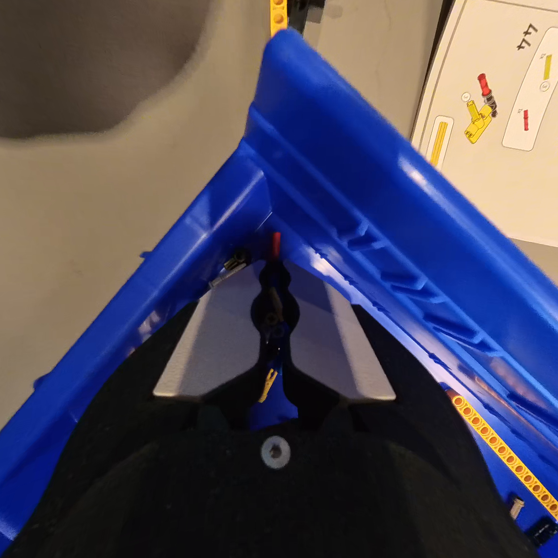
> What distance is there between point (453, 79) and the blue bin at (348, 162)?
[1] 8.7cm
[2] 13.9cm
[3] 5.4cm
2
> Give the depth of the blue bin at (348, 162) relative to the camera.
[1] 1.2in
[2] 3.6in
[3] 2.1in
3
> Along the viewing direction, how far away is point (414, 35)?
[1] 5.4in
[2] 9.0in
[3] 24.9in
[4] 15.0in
1
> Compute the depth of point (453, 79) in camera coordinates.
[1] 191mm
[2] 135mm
2
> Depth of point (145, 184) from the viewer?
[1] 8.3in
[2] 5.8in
2
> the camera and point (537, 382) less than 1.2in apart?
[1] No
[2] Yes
1
